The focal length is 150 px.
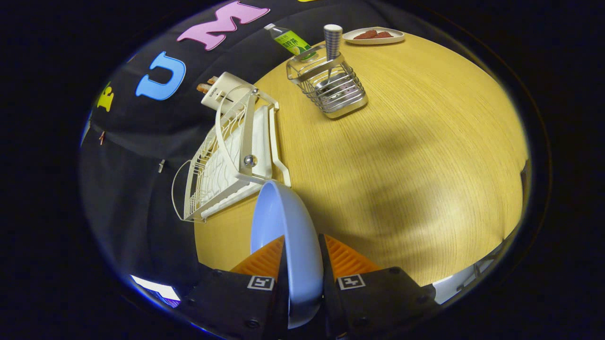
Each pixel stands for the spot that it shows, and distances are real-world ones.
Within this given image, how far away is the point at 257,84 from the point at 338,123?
1.675 ft

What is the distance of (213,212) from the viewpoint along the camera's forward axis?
1.176 ft

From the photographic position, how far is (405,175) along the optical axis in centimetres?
13.4

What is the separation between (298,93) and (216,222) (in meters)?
0.431

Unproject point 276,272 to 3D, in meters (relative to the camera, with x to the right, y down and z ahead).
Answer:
(-0.018, 0.066, 0.074)

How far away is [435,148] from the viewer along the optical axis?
0.379 ft

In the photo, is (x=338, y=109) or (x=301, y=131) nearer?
(x=338, y=109)

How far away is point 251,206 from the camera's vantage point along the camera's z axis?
10.73 inches

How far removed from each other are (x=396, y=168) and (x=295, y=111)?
8.86 inches

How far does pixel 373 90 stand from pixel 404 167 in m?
0.145

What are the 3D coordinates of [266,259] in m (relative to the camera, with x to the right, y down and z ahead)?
(-0.027, 0.065, 0.088)

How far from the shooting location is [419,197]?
11.9cm

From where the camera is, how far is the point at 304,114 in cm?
26.2

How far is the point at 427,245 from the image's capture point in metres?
0.096

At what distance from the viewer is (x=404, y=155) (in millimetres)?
139

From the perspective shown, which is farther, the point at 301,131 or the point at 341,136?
the point at 301,131

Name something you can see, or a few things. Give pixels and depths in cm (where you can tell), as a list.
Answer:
- edge-on plate (283, 227)
- dish rack (227, 156)
- desk (416, 156): 13.0 cm
- basket (330, 87): 15.3 cm

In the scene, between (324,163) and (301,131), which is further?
(301,131)
